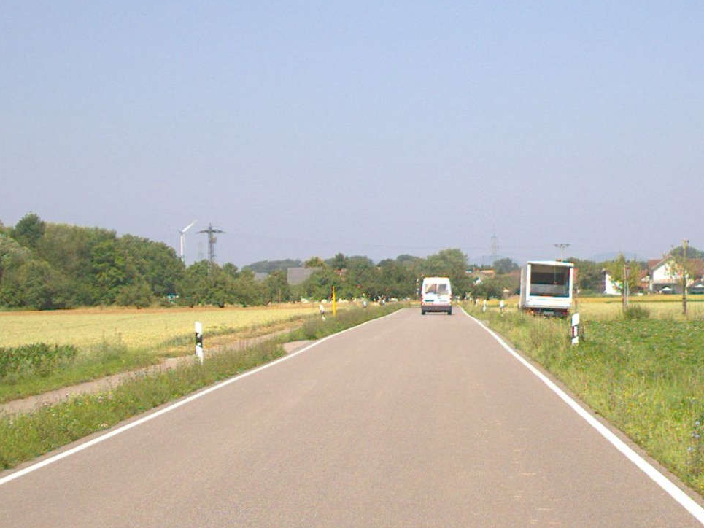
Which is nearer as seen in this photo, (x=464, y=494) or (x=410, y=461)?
(x=464, y=494)

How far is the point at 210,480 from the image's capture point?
20423 mm

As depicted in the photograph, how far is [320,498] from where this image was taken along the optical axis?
18097 millimetres

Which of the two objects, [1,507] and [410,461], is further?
[410,461]

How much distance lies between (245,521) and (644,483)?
4086 millimetres

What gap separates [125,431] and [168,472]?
683 cm

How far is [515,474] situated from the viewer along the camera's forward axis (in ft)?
66.1

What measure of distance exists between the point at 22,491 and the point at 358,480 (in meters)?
2.86

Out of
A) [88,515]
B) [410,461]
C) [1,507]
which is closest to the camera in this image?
[88,515]

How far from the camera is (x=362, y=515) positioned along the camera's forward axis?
16.6 meters

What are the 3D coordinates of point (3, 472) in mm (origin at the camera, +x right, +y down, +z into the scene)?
(-3059, 1817, 22061)

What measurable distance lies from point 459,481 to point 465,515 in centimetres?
296

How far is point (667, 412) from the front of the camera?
88.9 feet

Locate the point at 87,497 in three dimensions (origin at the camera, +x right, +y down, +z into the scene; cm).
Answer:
(-203, 178, 1926)

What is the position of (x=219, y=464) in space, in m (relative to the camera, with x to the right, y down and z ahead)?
(-1.18, 1.78, 22.32)

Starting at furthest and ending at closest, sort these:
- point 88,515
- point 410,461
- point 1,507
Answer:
point 410,461 → point 1,507 → point 88,515

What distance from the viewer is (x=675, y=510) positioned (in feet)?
55.9

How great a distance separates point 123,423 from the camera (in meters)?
29.9

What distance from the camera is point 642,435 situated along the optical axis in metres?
25.4

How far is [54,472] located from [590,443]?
525cm

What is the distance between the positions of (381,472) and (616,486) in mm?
2199

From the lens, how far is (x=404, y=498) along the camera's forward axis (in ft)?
58.6
